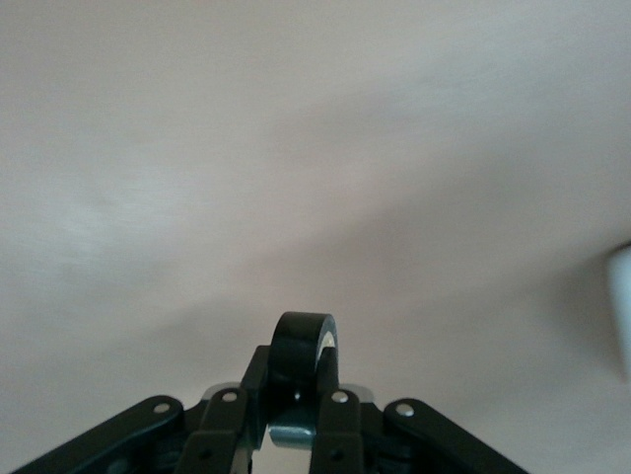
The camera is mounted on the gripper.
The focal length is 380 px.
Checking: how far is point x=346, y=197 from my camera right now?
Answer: The camera is separated from point x=346, y=197 by 0.266 m.
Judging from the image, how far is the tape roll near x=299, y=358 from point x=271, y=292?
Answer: The Euclidean distance from the tape roll near x=299, y=358 to point x=271, y=292 measures 0.139 m.
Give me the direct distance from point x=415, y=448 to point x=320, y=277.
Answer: The vector from point x=415, y=448 to point x=320, y=277 has a length of 0.178 m.
